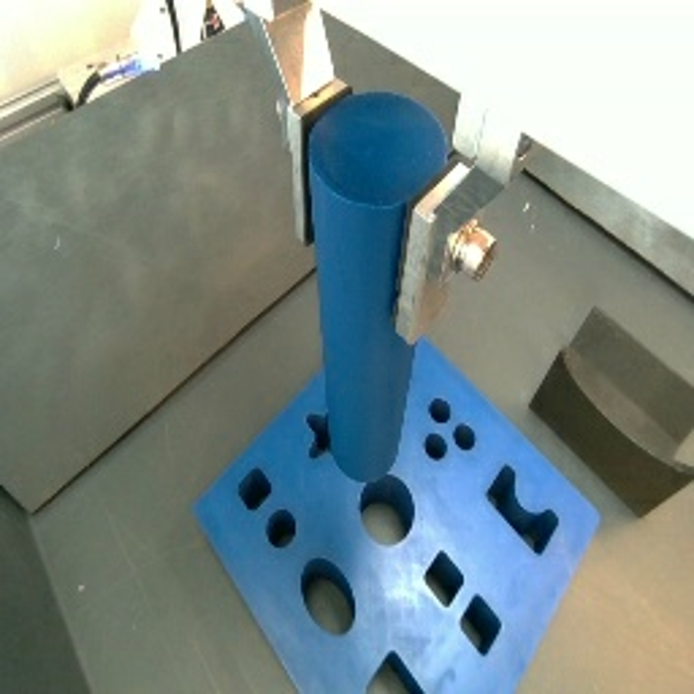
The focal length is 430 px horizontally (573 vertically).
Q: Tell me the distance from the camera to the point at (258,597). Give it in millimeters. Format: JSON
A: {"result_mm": 306}
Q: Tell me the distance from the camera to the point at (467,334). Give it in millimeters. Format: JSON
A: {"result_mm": 474}
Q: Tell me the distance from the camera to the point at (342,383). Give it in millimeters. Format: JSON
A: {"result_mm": 174}
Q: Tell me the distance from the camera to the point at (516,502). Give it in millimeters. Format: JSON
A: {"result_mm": 343}
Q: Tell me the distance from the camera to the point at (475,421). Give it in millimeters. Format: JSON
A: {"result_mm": 369}
